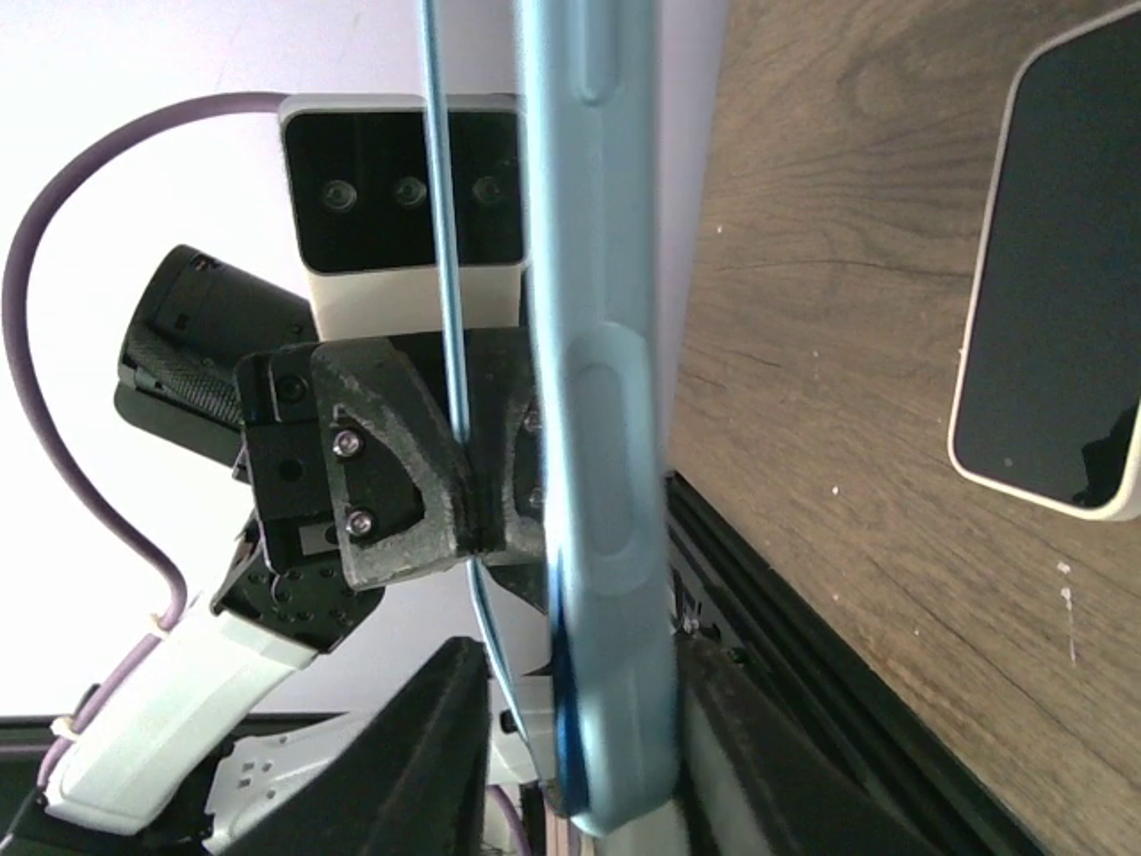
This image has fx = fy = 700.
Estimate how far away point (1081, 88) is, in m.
0.217
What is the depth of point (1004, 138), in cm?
24.6
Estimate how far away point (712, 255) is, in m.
0.557
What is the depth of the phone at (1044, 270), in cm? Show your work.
True size ≈ 15.4 cm
Opposite edges: (1044, 45), (1044, 505)
Size in the image = 505 - 45 = 460 px
Distance = focal length * true size / size in the image = 700 * 15.4 / 460 = 23.4 cm
